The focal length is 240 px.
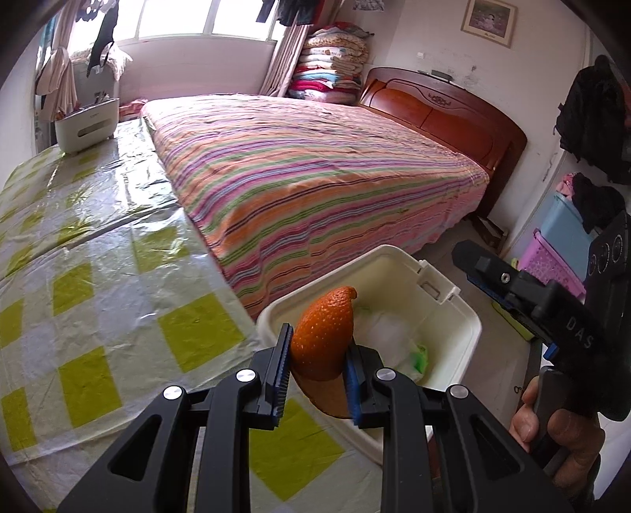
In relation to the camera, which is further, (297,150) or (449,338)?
(297,150)

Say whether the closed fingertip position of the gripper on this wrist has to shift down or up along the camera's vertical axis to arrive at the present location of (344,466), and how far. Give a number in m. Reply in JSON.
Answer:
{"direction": "down", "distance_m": 0.095}

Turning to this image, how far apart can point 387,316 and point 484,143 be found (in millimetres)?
1942

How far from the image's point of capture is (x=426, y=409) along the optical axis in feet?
0.211

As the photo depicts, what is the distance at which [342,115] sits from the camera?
1254 millimetres

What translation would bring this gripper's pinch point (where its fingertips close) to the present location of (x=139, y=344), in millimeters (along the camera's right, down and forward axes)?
(-134, 24, 11)

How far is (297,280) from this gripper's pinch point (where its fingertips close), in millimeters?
289

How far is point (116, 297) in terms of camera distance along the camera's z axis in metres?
0.160

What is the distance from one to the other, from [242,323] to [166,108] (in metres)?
1.081

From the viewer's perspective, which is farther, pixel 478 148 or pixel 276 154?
pixel 478 148

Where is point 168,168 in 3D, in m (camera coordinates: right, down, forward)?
(-0.317, -0.215, 0.420)

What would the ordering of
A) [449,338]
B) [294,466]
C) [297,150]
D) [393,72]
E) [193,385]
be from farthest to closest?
1. [393,72]
2. [297,150]
3. [449,338]
4. [193,385]
5. [294,466]

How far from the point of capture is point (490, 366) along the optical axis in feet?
2.532

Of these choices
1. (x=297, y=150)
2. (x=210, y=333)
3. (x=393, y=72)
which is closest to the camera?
(x=210, y=333)

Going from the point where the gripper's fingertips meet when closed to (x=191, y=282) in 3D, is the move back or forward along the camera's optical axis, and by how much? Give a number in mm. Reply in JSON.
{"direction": "forward", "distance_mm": 66}

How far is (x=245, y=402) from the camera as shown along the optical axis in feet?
0.225

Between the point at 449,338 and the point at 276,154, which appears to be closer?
the point at 449,338

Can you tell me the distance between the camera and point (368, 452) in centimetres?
12.6

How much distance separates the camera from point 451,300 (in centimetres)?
26.4

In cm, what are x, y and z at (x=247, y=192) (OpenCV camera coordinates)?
(-9.7, -10.7, 32.2)

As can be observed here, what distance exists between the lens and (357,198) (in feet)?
1.468

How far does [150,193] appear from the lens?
0.914 ft

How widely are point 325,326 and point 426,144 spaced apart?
5.514 feet

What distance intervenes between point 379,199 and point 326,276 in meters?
0.345

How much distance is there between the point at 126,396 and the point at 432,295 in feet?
1.097

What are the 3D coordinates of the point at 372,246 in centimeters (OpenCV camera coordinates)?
(14.7, -5.5, 60.6)

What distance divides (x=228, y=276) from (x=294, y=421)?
199mm
